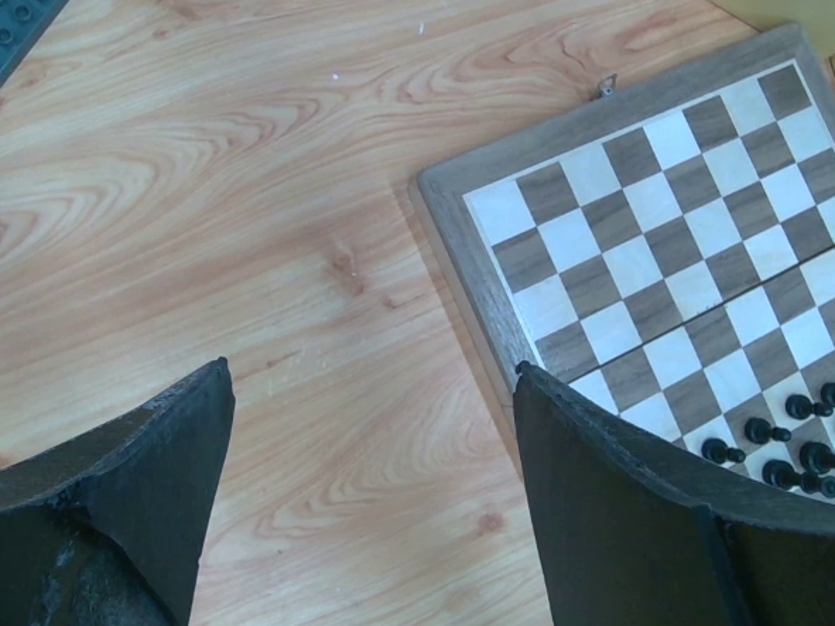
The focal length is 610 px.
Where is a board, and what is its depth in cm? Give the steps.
Pixel: (668, 247)
Edges: (608, 98), (762, 463)
Size in the image = √((762 - 608)² + (463 - 98)²) = 396 px
Actual size ≈ 23.9 cm
Distance from the camera = focal length × actual size / size in the image = 610 × 23.9 / 396 = 36.8 cm
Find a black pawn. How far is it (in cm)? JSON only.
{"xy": [760, 431], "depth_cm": 36.2}
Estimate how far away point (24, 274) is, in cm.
32.4
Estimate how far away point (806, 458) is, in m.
0.365
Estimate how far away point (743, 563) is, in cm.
5.8
